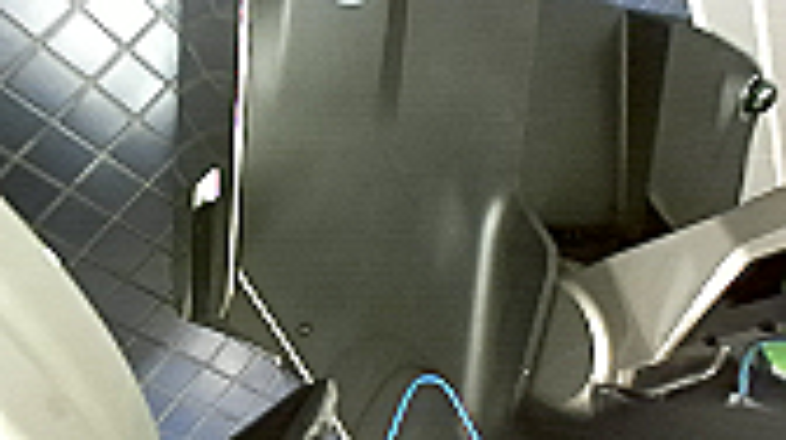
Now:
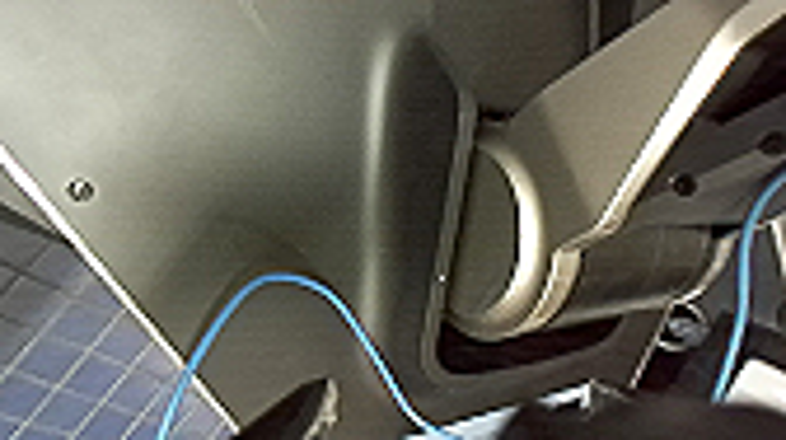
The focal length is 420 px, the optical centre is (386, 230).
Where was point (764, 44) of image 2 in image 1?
[761, 257]
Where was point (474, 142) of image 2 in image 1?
[558, 278]
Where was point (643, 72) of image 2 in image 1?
[684, 262]
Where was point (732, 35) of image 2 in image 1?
[743, 254]
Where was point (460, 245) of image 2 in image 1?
[542, 348]
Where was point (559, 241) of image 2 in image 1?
[623, 364]
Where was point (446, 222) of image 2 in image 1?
[534, 333]
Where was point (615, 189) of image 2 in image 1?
[665, 335]
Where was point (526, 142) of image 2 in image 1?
[598, 287]
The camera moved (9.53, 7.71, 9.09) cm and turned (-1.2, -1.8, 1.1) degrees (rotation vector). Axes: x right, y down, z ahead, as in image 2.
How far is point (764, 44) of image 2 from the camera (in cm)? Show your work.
In image 1: (761, 257)
Lens distortion: small
Corrected for the turn = (761, 257) rotated by (1.2, 1.8, -1.1) degrees = (785, 241)
Shift in y = 241 - 44 = 197 px
Pixels from centre = 241 - 230 = 11 px
Depth = (focal length · move down - pixels from centre · move ahead) / shift = (420 · 7.71 - 11 · 9.09) / 197 = (3238.2 - 99.99) / 197 = 3138.21 / 197 = 15.9 cm
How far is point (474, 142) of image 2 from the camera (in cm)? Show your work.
In image 1: (558, 278)
Lens distortion: small
Corrected for the turn = (558, 278) rotated by (1.2, 1.8, -1.1) degrees = (574, 266)
Shift in y = 266 - 142 = 124 px
Pixels from centre = 266 - 230 = 36 px
Depth = (focal length · move down - pixels from centre · move ahead) / shift = (420 · 7.71 - 36 · 9.09) / 124 = (3238.2 - 327.24) / 124 = 2910.96 / 124 = 23.5 cm
